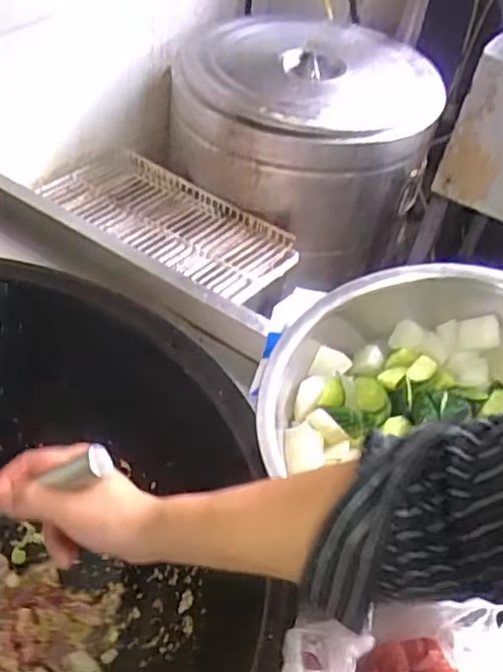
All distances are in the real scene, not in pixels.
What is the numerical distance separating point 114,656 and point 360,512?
0.462m

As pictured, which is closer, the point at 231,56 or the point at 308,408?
the point at 308,408

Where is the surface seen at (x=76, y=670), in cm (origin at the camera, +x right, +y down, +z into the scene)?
(-20.7, 39.4, 69.2)

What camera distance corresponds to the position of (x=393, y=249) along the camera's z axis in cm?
178.6

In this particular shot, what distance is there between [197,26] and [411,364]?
1287 mm

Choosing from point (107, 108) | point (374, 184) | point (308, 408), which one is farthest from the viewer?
point (107, 108)

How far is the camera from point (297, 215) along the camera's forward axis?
1443mm

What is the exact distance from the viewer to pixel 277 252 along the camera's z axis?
1333mm

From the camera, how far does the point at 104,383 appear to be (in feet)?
2.804

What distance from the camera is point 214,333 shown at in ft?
3.057

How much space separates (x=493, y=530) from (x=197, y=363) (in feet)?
1.560

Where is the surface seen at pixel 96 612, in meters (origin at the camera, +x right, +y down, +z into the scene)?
(-0.193, 0.343, 0.746)

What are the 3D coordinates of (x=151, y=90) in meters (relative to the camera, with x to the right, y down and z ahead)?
(-0.245, -0.538, 1.690)

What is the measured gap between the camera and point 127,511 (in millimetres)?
451

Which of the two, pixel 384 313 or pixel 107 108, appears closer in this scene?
pixel 384 313

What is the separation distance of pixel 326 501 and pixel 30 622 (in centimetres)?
50.9

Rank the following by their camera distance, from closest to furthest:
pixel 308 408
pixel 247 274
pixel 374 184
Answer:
pixel 308 408, pixel 247 274, pixel 374 184

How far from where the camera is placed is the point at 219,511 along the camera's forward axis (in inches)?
17.85

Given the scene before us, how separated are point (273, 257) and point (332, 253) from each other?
17.8cm

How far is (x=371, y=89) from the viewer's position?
144.4cm

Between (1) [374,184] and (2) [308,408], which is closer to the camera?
(2) [308,408]

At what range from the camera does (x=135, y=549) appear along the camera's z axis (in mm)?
454

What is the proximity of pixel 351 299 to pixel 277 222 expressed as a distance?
0.710 m
